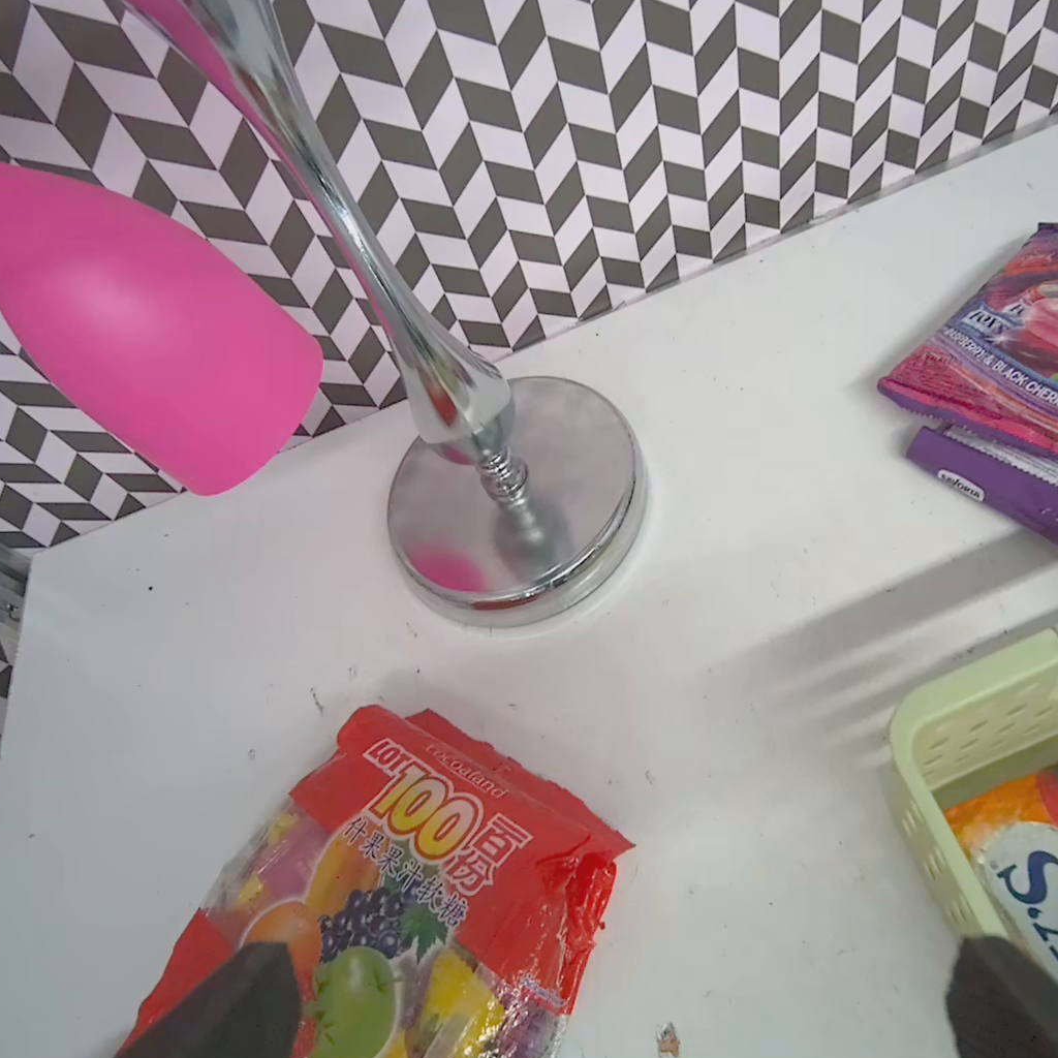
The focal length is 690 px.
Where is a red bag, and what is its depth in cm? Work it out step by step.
Pixel: (429, 887)
Edge pixels: (238, 852), (556, 1049)
Size in the image = sqrt((556 - 238)^2 + (1049 - 852)^2) = 374 px
Real size: about 15.8 cm
Distance = focal length * real size / size in the image = 690 * 15.8 / 374 = 29.1 cm
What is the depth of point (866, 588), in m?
0.350
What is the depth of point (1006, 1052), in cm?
8.2
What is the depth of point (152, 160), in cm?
34.6
